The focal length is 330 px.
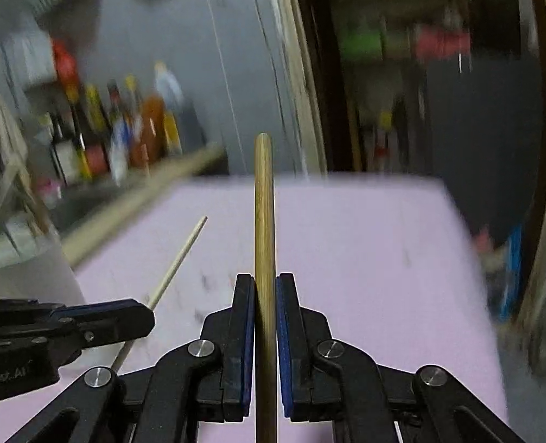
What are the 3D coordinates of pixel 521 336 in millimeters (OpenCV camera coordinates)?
(875, 423, 885)

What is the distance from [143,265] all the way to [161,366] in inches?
14.05

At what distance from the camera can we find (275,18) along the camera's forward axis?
0.688 metres

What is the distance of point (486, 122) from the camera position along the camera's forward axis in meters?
0.950

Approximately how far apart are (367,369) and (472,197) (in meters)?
1.250

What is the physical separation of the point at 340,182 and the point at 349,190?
1.30 inches

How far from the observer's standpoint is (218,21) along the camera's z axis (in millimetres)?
718

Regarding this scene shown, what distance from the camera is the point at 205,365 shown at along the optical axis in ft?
0.252

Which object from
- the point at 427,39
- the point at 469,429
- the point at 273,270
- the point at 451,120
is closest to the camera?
the point at 469,429

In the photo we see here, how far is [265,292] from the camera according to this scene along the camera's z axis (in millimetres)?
117

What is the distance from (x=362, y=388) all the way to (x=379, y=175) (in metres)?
1.741

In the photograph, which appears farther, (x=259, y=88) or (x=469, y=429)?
(x=259, y=88)

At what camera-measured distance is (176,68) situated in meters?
0.809

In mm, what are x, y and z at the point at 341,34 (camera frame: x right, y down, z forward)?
(400, -1048, 1648)

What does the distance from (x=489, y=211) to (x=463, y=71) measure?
0.536m

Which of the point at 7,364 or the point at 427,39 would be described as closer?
the point at 7,364

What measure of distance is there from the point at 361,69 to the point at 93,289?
1902 millimetres

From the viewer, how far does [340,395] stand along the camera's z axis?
0.072m

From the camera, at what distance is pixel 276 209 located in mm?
473

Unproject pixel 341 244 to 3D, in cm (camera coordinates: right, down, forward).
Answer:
(7.7, 2.7, 37.1)

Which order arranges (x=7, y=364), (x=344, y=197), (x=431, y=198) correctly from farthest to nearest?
1. (x=344, y=197)
2. (x=431, y=198)
3. (x=7, y=364)

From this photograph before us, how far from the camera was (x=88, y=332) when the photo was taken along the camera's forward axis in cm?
13.6

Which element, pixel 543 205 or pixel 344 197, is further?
pixel 543 205
